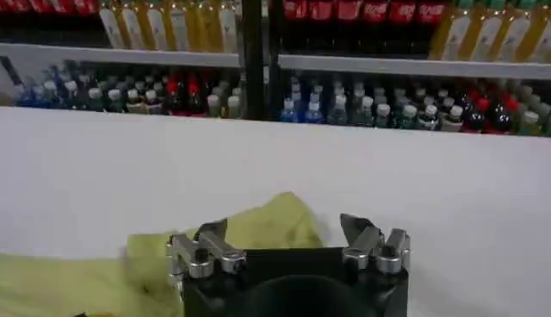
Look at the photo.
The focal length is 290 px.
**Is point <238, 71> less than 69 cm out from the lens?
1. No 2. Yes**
1

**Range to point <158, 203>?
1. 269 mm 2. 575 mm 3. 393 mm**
1

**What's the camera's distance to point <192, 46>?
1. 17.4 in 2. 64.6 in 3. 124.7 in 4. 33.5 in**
4

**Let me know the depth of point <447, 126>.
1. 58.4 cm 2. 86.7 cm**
2

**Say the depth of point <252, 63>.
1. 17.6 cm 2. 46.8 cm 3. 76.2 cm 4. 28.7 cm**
3

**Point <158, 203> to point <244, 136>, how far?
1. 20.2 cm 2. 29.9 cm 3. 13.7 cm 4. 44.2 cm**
3

